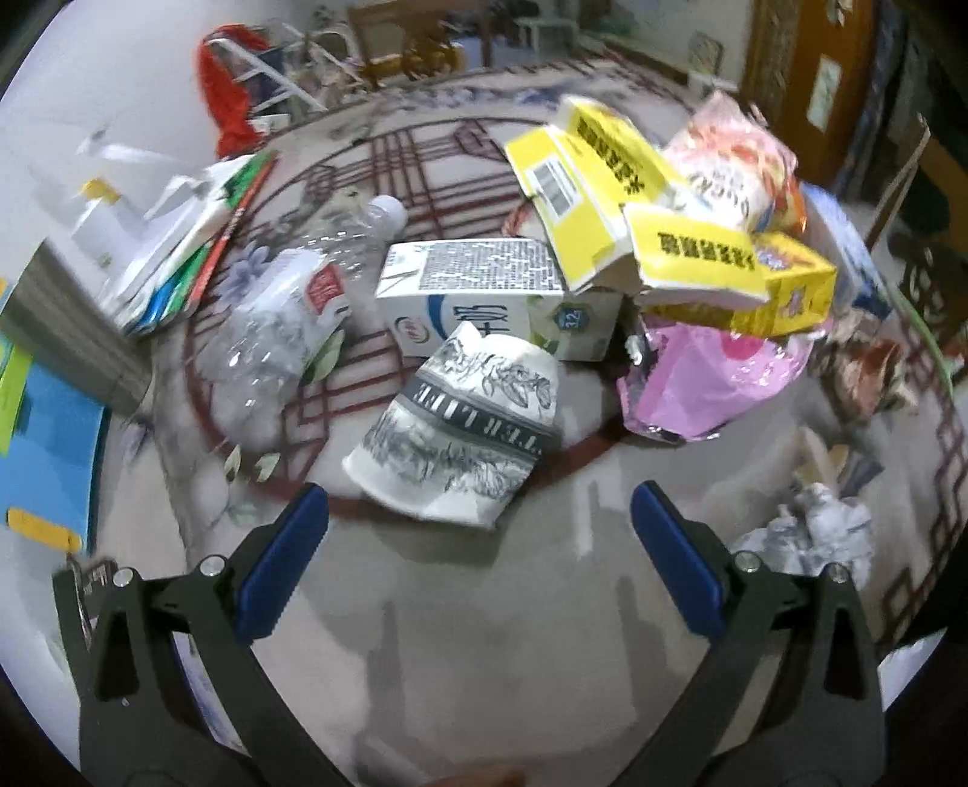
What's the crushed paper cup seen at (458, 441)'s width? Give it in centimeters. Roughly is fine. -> 8 centimeters.
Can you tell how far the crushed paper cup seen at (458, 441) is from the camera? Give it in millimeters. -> 142 millimeters.
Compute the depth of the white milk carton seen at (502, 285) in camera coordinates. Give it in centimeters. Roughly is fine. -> 16 centimeters.
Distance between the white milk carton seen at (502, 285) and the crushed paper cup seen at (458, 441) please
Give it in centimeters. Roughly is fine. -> 7 centimeters.
